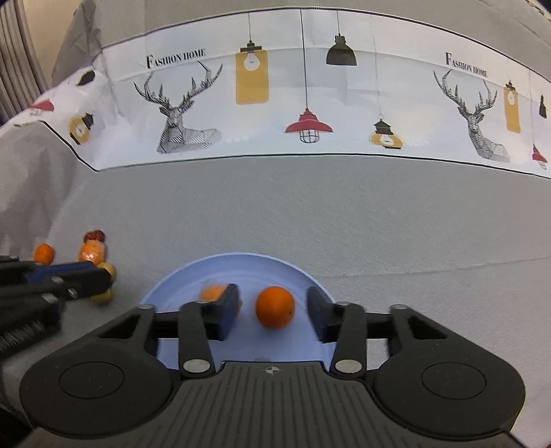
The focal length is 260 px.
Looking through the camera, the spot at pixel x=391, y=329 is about 3.1 inches away.
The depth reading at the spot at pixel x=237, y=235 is 11.8 inches.
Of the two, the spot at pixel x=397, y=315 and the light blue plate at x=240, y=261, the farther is the light blue plate at x=240, y=261.
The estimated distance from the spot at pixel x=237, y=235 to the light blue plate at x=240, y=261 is 2.2 inches.
